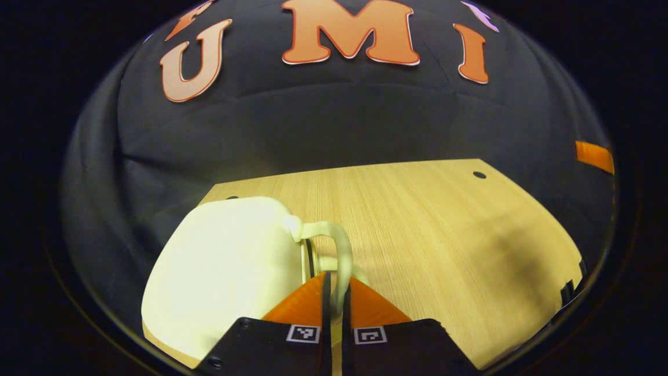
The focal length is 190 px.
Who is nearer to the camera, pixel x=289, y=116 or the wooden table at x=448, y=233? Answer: Pretty sure it's the wooden table at x=448, y=233.
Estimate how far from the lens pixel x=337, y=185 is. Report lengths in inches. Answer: That's 22.7 inches.
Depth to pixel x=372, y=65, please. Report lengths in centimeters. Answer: Approximately 40.3 centimeters.
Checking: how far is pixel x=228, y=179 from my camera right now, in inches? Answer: I'd say 25.0 inches.
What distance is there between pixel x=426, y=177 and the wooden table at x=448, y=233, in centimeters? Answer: My estimate is 26.3 centimeters.
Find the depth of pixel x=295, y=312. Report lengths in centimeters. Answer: 8.0 centimeters.
